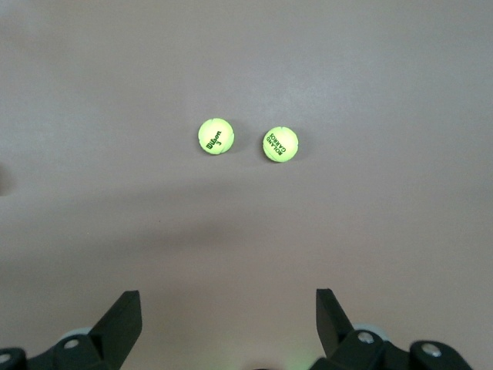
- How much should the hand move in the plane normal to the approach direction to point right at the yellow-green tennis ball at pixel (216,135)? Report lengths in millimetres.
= left by 43, up by 108
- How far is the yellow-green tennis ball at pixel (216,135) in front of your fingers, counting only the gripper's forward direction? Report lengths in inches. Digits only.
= 15.9
